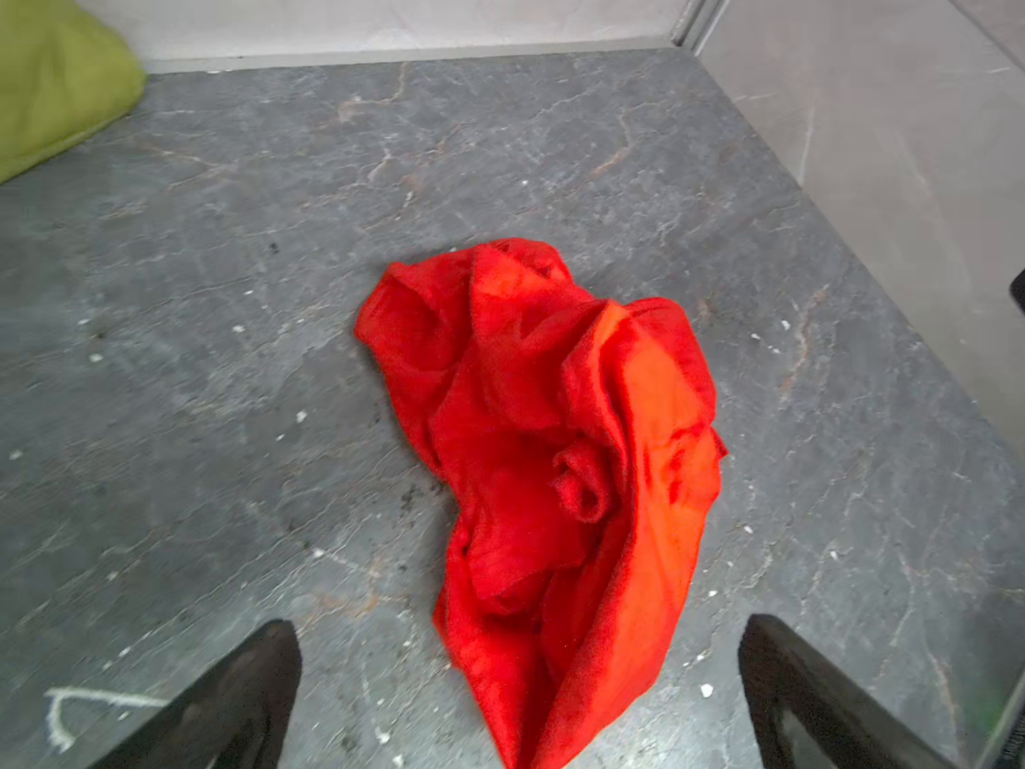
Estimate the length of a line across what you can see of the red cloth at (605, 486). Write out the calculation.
Actual size ≈ 15.2 cm
Edges: (454, 527), (725, 454)
Size in pixels = √((725 − 454)² + (527 − 454)²) = 281 px
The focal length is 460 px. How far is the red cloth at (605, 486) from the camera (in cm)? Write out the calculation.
Distance = focal length × actual size / size in pixels = 460 × 15.2 / 281 = 24.9 cm
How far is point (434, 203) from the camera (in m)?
0.386
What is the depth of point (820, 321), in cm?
48.0
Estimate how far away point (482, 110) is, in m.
0.452
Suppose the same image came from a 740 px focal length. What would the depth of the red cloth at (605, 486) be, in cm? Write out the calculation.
Distance = focal length × actual size / size in pixels = 740 × 15.2 / 281 = 40.0 cm
